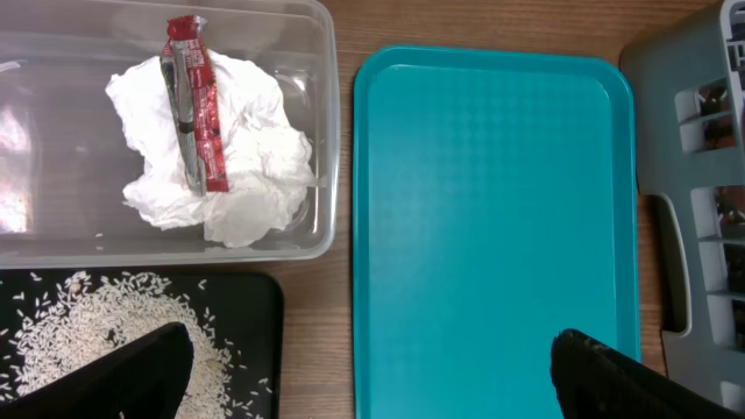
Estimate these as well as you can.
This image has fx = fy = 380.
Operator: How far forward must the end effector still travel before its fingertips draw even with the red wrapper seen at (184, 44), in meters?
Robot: Roughly 0.200 m.
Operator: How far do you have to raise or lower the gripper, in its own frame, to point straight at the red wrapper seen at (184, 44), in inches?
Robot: It's 2.4 in up.
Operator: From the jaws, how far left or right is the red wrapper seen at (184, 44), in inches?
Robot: 4.9 in left or so.
